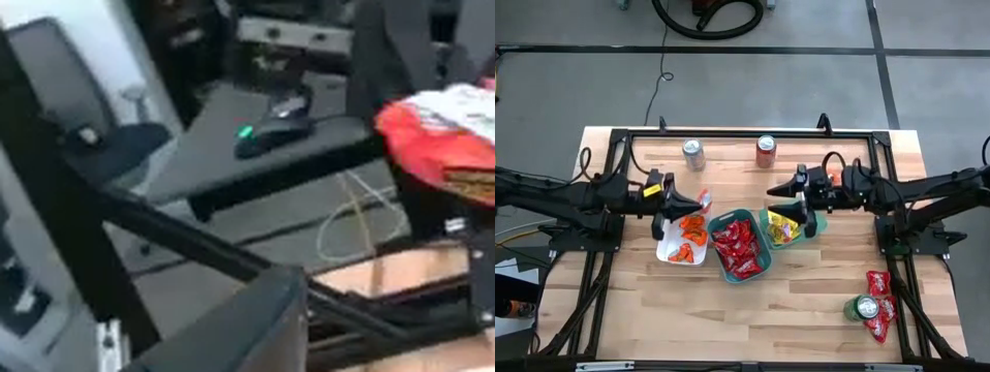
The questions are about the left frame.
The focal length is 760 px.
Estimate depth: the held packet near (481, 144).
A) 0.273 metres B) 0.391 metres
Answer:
A
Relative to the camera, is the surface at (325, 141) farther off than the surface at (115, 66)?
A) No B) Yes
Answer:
A
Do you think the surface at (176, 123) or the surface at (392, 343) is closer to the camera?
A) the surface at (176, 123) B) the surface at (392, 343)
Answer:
B
